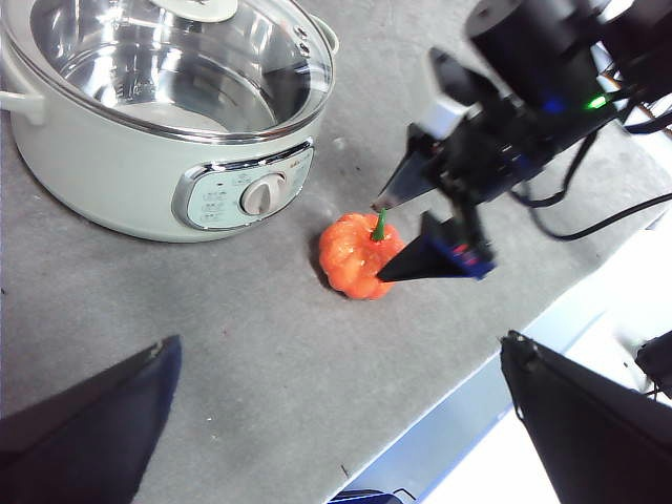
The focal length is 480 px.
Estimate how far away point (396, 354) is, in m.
0.436
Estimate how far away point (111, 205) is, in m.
0.358
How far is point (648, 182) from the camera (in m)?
0.800
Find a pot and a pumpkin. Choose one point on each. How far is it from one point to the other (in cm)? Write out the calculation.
Pot: pixel (159, 126), depth ≈ 29.6 cm
Pumpkin: pixel (359, 255), depth ≈ 43.0 cm
Gap in the image plane ≈ 15.2 cm
Depth gap = 43.0 - 29.6 = 13.4 cm
Total distance = √(gap in the image plane² + depth gap²) = √(15.2² + 13.4²) = 20.3 cm
